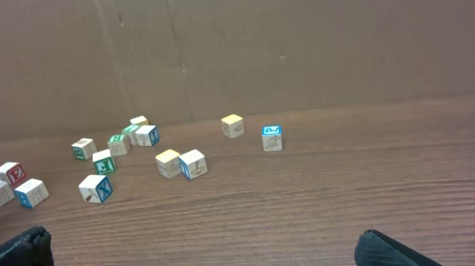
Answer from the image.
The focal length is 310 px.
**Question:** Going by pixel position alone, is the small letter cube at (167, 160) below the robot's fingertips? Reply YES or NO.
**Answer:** NO

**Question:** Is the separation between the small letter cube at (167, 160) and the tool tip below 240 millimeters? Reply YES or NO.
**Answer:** NO

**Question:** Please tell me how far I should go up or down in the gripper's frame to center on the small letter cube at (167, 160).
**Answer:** down by 160 millimeters

